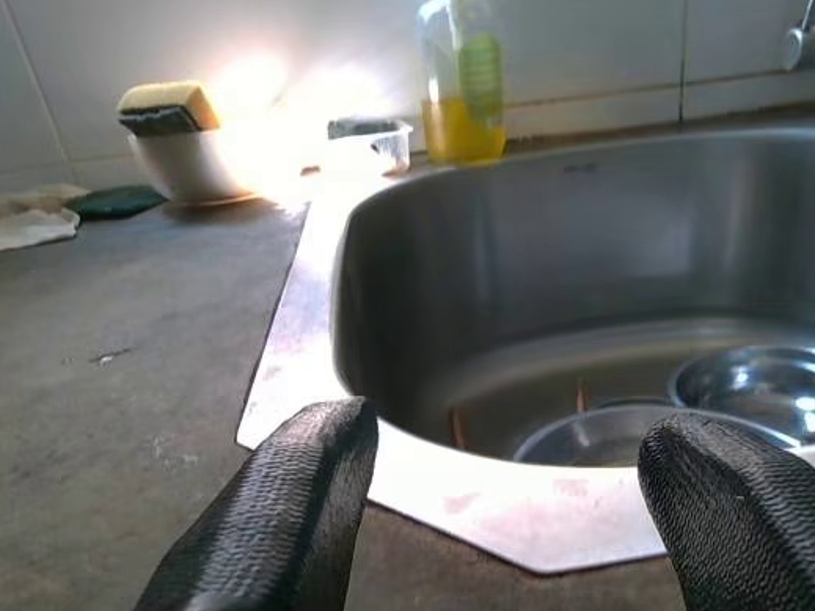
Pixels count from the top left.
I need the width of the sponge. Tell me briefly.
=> Looks like 3.6cm.
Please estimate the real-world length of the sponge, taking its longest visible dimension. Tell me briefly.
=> 6.8cm end to end.
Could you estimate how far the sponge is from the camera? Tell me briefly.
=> Somewhere near 45.1cm.
